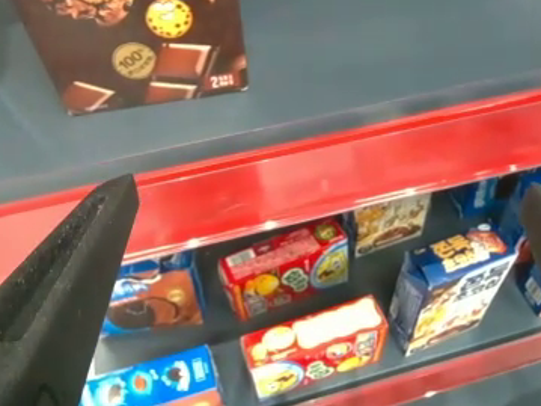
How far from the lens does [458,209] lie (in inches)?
27.35

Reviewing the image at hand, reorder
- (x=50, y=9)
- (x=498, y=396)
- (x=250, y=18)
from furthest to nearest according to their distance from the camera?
1. (x=498, y=396)
2. (x=250, y=18)
3. (x=50, y=9)

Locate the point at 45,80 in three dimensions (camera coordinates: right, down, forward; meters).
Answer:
(-0.127, -0.069, 0.284)

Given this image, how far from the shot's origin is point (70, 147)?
0.253 metres

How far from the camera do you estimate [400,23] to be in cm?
30.4

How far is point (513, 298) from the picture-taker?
635 mm

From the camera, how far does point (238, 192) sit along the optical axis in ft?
0.824

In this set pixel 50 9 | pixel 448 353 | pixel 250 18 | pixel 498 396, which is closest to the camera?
pixel 50 9

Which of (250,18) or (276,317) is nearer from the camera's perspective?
(250,18)

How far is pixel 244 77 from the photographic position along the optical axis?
0.271m

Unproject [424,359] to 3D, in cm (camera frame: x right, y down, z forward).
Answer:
(19.1, 19.4, 59.0)

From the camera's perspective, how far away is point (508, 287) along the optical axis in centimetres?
64.4

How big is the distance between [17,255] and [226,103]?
0.130 m

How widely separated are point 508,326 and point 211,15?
0.559 meters

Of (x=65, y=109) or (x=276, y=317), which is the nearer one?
(x=65, y=109)

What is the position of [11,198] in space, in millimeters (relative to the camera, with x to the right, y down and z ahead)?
(-124, -2, 239)

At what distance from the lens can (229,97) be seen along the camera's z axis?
27.4 centimetres

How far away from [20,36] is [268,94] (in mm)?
163

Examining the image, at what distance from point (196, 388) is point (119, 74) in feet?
1.207

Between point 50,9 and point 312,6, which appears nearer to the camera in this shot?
point 50,9

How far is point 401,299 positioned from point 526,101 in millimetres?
330

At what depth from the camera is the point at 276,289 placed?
62.0 cm

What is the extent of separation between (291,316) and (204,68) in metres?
0.440
